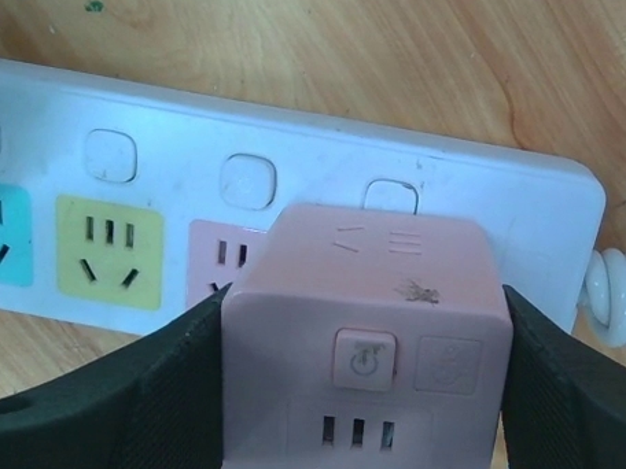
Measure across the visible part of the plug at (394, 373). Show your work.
Physical span ≈ 5.7 cm
Edges: (223, 357), (503, 384)
Span in pixels = √((503 − 223)² + (384 − 357)²) = 281 px
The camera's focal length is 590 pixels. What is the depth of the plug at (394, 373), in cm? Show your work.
Depth = focal length × physical span / span in pixels = 590 × 5.7 / 281 = 12.0 cm
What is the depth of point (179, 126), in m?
0.168
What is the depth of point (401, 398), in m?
0.120
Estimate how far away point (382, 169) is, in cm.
16.9
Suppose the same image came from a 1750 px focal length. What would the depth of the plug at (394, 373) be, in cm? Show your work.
Depth = focal length × physical span / span in pixels = 1750 × 5.7 / 281 = 35.5 cm
